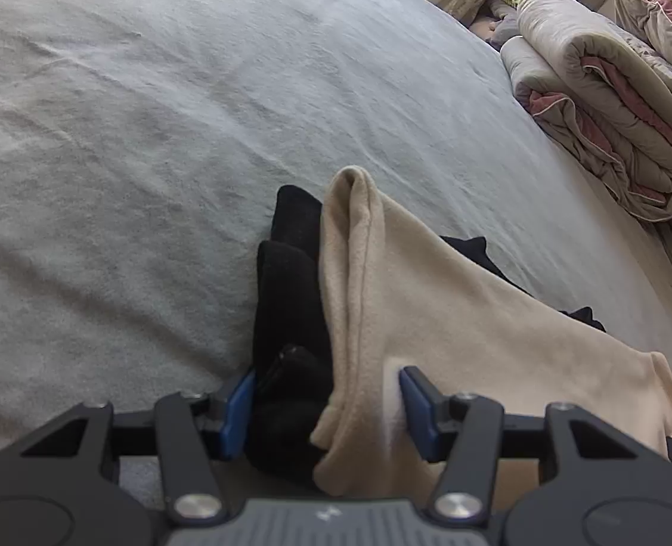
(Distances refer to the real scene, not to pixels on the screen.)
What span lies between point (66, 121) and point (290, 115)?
5.64 inches

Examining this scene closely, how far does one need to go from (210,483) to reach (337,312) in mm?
90

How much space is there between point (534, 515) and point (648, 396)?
0.325 meters

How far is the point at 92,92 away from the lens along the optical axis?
18.6cm

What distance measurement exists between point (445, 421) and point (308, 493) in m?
0.059

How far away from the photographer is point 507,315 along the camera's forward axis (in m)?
0.222

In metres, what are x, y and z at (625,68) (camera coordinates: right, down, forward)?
(0.563, -0.394, 0.665)

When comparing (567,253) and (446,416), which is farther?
(567,253)

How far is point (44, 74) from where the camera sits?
17.5 centimetres

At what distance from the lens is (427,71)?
21.13 inches

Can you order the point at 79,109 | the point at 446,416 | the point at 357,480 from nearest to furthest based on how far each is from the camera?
the point at 446,416 < the point at 357,480 < the point at 79,109

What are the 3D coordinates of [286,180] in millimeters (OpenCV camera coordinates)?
(-26, -48, 230)

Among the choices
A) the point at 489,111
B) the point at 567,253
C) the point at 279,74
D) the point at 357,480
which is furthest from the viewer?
the point at 489,111

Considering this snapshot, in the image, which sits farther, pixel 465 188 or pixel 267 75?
pixel 465 188

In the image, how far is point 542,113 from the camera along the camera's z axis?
76.3cm

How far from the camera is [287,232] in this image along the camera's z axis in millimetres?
188

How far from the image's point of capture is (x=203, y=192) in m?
0.192

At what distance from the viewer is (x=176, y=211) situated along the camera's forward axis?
0.582 ft

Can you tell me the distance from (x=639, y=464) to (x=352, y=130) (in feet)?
0.923

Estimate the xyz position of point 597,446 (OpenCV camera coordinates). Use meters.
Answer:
(0.056, 0.037, 0.078)

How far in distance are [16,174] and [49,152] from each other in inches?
0.80

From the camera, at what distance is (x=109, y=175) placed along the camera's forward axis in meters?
0.167
